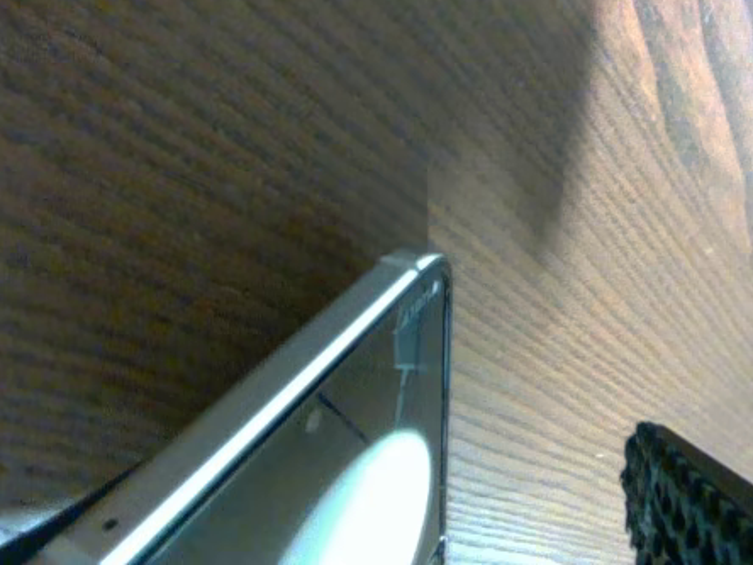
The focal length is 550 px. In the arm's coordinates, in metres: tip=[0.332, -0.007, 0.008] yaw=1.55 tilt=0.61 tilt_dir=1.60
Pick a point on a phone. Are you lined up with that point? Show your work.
Phone: at (297, 481)
Where the gripper would land if lowered vertically: (392, 418)
Offset right in the image ≈ -0.021 m
Offset up in the image ≈ 0.002 m
Image right, in the arm's axes = (cos(yaw), sin(yaw)) = (cos(1.55), sin(1.55)) = (0.021, 1.000)
Image up, in the arm's axes = (-sin(yaw), cos(yaw)) = (-1.000, 0.021)
Move = offset right · image right + offset up · image up = -0.021 · (0.021, 1.000) + 0.002 · (-1.000, 0.021) = (-0.002, -0.021) m
Target = tip + move = (0.332, -0.007) + (-0.002, -0.021) = (0.330, -0.028) m
Length of the move = √((-0.002)² + (-0.021)²) = 0.021 m
Lined up (within 0.02 m)? 0.021 ≥ 0.02, so no
